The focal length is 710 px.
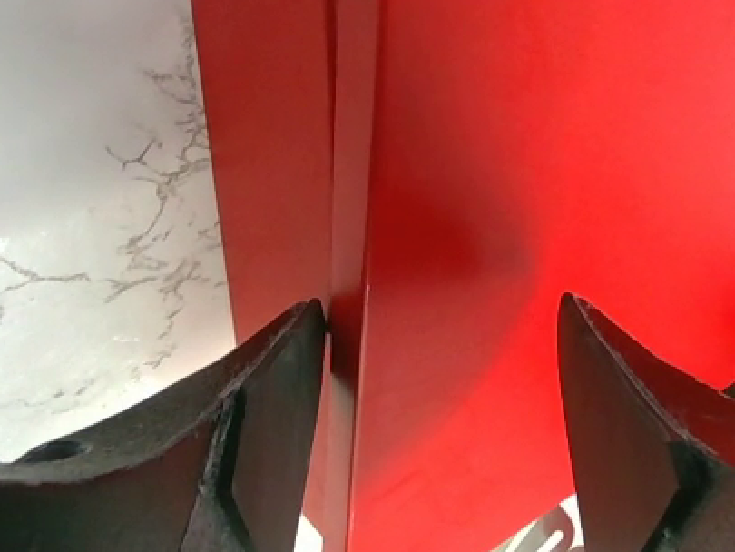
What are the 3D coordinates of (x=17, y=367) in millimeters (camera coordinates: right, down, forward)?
(-80, 21, 173)

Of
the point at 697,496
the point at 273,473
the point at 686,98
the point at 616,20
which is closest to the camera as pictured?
the point at 697,496

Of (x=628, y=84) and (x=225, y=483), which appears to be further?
(x=628, y=84)

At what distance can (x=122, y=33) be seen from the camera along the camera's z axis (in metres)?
0.15

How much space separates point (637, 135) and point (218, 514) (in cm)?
12.2

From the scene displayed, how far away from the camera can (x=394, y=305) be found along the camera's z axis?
5.42 inches

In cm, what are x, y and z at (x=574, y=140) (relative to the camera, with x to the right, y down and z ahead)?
(4.3, -2.8, 14.5)

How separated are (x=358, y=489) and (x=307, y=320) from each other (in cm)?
4.8

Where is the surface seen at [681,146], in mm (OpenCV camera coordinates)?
(80, -33, 172)

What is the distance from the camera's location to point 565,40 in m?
0.13

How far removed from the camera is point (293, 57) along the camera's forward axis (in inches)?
4.92

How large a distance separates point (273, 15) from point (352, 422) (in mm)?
82

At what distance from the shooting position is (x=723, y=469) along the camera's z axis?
62mm

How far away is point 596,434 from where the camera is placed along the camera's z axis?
10.9 cm

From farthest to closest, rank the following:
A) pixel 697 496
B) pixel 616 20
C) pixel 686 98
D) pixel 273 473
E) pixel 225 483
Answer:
1. pixel 686 98
2. pixel 616 20
3. pixel 273 473
4. pixel 225 483
5. pixel 697 496

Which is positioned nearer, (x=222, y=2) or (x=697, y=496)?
(x=697, y=496)

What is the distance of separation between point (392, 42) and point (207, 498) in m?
0.07

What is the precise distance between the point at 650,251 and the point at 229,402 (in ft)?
0.44

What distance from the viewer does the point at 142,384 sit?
19.6 cm

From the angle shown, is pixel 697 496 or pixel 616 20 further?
pixel 616 20

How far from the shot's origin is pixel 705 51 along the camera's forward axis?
0.16 m

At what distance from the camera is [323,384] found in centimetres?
16.1

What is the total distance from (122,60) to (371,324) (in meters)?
0.08
